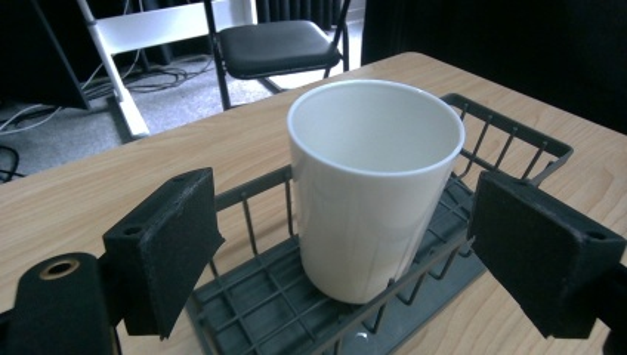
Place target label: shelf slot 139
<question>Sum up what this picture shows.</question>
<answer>A robot gripper is positioned around a white cup sitting in a dark wire basket on a wooden table.</answer>
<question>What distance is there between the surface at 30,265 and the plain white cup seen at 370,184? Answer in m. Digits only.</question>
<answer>0.289</answer>
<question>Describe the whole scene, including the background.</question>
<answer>A white cup stands in a dark wire basket on a light wooden table, with two black gripper fingers on either side of it. Behind the table are a black folding chair, a white metal stand and some cables on a grey floor.</answer>
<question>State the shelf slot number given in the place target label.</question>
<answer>The label gives shelf slot 139.</answer>
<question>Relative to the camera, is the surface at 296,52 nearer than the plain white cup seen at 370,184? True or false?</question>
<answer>False</answer>
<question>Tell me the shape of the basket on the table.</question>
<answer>The basket is a long rectangle.</answer>
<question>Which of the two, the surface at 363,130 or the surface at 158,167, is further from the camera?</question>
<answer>surface at 158,167</answer>
